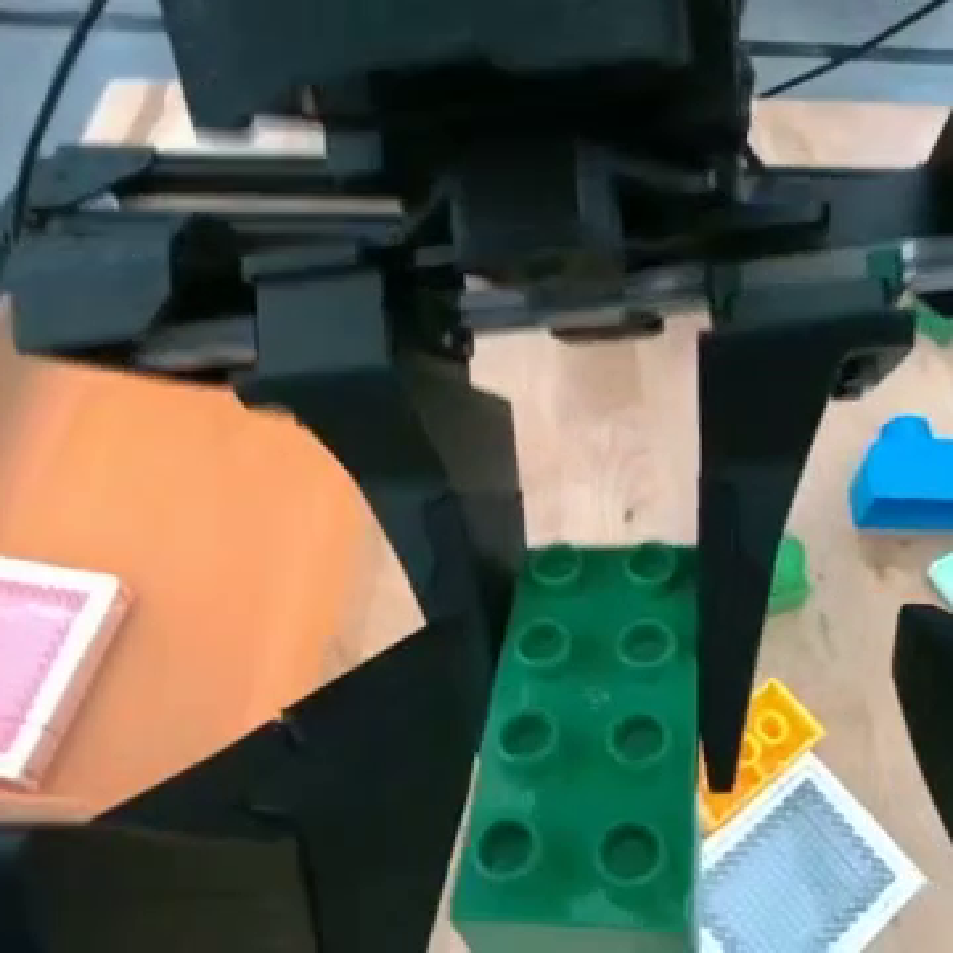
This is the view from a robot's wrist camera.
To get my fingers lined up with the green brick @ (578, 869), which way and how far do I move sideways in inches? left by 0.5 in
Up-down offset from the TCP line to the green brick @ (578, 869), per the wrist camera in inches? down by 1.2 in
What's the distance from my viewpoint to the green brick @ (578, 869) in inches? 4.4 in
